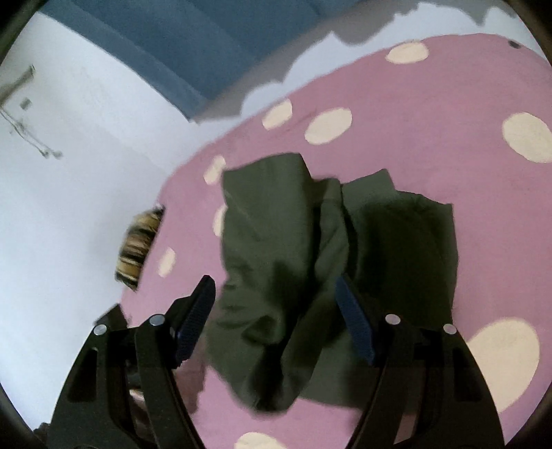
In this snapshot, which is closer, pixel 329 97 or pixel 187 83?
pixel 329 97

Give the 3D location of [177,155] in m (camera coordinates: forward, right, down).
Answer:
(1.142, -0.604, -0.403)

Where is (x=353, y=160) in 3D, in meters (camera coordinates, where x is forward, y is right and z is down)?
(0.302, 0.115, -0.095)

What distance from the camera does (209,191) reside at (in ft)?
1.974

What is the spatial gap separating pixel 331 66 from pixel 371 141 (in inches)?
19.63

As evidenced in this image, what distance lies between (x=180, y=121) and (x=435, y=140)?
1.053 metres

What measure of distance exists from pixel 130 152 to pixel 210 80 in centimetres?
88.3

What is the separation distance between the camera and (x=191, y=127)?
36.67 inches

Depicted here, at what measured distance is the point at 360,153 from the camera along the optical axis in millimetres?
299

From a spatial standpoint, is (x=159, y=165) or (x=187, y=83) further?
(x=159, y=165)

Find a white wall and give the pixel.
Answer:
[69,207]

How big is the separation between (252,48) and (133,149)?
107.2 cm

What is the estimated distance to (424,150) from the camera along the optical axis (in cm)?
22.3

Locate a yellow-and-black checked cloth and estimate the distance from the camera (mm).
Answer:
(140, 249), 785 mm

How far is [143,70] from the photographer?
0.554 meters

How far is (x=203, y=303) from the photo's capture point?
0.311 feet

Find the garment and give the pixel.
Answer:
[286, 242]

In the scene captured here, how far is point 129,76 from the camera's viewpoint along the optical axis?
2.089 ft

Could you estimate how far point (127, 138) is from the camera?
102.5 cm

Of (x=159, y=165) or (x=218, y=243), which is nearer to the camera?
(x=218, y=243)
